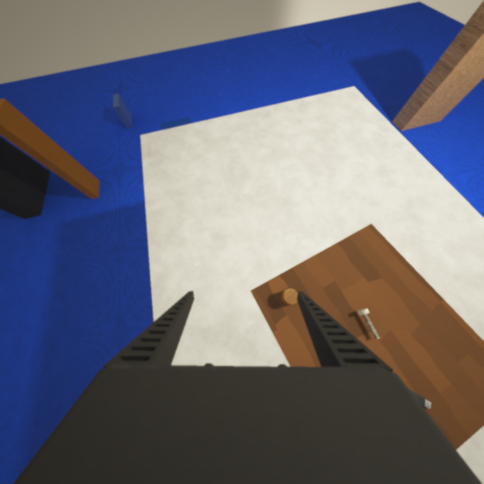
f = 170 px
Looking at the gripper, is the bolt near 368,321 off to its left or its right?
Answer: Right
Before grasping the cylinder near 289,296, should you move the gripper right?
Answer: Yes
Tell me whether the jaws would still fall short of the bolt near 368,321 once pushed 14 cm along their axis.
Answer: Yes
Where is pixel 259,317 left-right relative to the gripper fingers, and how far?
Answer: 4 cm to the right
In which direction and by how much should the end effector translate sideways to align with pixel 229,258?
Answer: 5 cm to the left
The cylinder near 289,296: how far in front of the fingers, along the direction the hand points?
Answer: ~21 cm
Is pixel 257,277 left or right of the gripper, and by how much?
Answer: 4 cm to the right
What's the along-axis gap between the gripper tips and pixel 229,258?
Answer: ~31 cm
